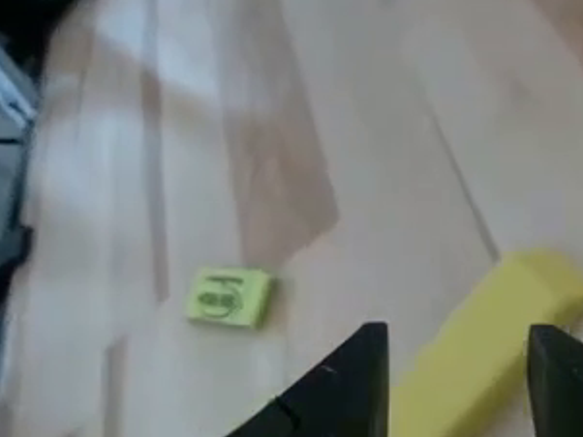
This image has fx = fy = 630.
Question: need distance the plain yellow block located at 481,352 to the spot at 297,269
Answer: roughly 9.0 cm

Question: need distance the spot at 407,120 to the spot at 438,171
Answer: roughly 2.7 cm

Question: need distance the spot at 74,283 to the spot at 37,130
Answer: roughly 20.1 cm

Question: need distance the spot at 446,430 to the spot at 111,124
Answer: roughly 31.4 cm

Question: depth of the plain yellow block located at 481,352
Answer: 13.6 cm from the camera.

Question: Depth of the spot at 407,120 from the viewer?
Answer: The camera is 20.5 cm from the spot at 407,120.

